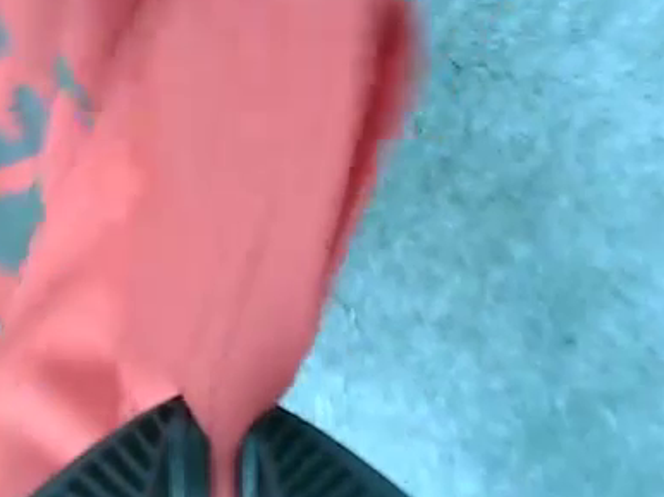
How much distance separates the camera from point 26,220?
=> I'd say 20.6 cm.
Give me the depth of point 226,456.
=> 12.6 cm or so.
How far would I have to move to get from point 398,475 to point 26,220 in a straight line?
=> I'd say 13.6 cm.
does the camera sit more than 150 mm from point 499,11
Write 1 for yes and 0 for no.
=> 1
